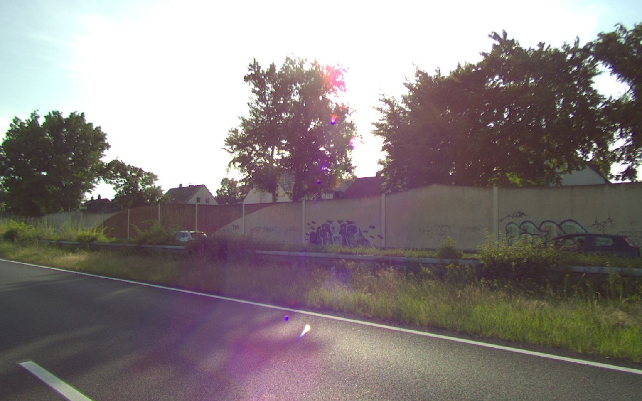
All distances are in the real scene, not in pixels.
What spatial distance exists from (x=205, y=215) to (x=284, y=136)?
9.33 m

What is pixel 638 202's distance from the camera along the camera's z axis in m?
16.5

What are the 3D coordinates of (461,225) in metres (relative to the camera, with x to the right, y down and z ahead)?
(6.94, 1.22, 20.77)

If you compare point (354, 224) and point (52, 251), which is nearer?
point (52, 251)

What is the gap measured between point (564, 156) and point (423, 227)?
8083 mm

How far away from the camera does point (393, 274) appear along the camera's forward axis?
28.2 ft

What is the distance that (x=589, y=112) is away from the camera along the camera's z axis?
2157 cm

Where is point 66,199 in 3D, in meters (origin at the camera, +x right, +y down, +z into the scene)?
(-39.72, -0.15, 63.42)

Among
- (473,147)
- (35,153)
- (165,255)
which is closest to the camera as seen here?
(165,255)

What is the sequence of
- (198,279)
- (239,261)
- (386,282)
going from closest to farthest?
(386,282) < (198,279) < (239,261)

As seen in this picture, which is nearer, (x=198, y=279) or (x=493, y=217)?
(x=198, y=279)

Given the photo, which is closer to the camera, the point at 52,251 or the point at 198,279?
the point at 198,279

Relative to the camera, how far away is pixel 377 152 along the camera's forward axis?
908 inches

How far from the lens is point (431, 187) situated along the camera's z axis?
21.8 metres

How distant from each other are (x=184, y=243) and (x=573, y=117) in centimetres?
1945

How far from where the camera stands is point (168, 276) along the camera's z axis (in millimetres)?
10923

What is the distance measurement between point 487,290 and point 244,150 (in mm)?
29055

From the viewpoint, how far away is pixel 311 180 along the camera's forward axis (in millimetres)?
34483

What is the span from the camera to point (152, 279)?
11074mm

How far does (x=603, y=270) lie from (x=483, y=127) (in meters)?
17.4

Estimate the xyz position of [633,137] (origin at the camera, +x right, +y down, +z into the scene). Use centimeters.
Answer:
(1379, -267, 1894)

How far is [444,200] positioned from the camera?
70.1 feet

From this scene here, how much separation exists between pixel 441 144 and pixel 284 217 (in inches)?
434
